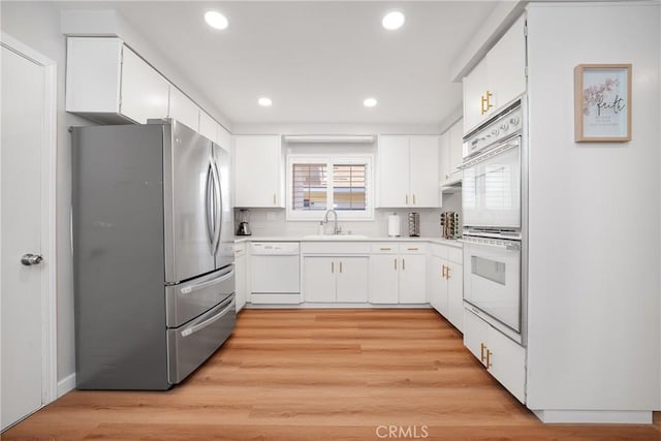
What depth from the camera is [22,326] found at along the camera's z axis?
1.73 m

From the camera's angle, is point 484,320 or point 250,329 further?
point 250,329

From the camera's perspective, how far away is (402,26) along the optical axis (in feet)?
6.94

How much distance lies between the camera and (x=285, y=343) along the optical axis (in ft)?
9.36

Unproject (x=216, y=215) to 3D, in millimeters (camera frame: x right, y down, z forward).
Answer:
(-916, -41, 2496)

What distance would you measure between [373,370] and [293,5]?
8.33 feet

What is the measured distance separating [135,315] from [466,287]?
2.37 meters

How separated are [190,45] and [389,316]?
3.29m

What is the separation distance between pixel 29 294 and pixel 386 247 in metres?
3.27

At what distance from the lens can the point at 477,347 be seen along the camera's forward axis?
2299 millimetres

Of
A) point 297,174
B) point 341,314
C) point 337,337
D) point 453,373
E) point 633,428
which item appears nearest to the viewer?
point 633,428

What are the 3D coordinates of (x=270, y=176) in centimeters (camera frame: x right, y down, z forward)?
(-83, -61, 429)

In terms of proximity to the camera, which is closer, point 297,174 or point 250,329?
point 250,329

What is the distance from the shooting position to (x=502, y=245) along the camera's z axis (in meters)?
1.88

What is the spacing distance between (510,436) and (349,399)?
0.87 meters

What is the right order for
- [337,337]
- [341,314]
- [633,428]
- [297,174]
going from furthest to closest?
[297,174] → [341,314] → [337,337] → [633,428]

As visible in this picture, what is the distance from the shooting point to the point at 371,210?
15.2 ft

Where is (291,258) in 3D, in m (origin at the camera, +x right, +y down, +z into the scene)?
(-0.49, 0.49, 3.97)

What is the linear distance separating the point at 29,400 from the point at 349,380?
1.89 metres

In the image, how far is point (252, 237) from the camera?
430 centimetres

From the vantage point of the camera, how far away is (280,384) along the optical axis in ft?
6.92

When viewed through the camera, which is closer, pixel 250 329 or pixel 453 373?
pixel 453 373

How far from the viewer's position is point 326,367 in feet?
7.77
